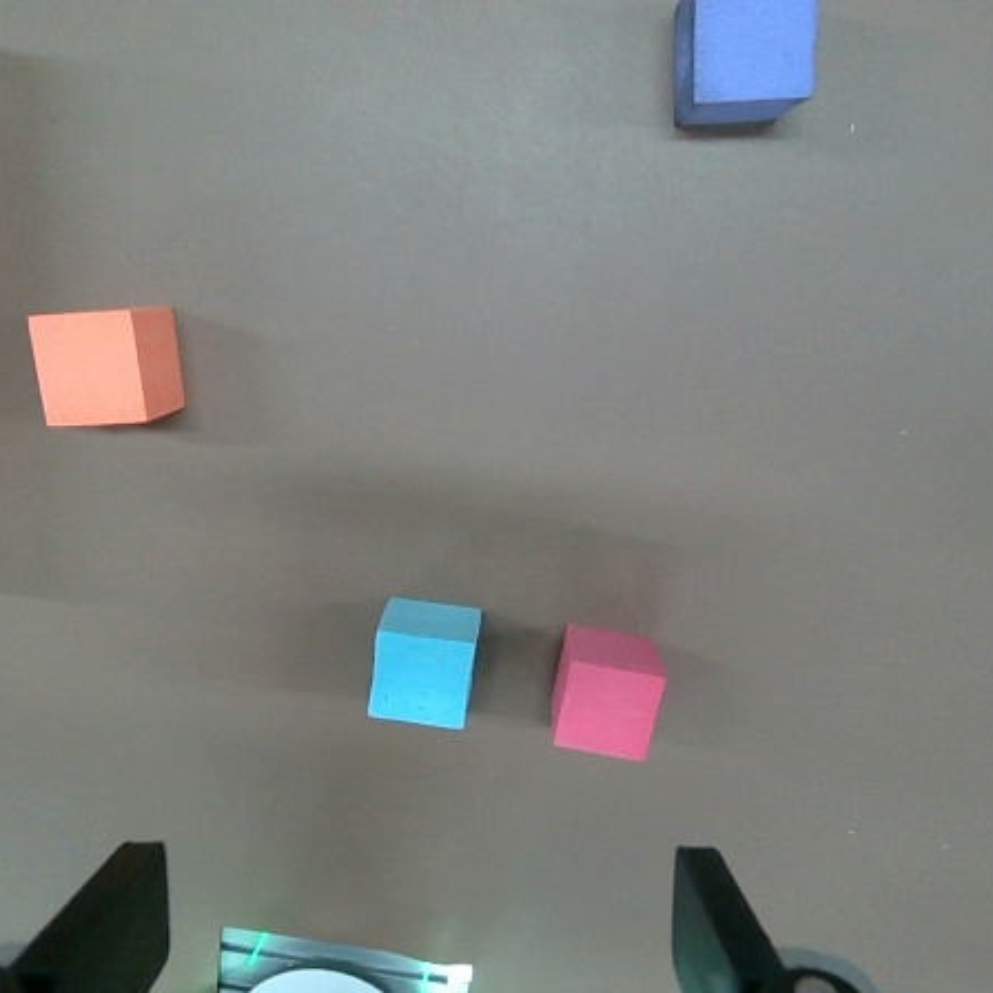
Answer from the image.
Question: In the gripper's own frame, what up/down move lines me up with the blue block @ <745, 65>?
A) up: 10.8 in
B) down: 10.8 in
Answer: A) up: 10.8 in

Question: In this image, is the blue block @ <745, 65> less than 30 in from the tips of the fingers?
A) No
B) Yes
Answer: B) Yes

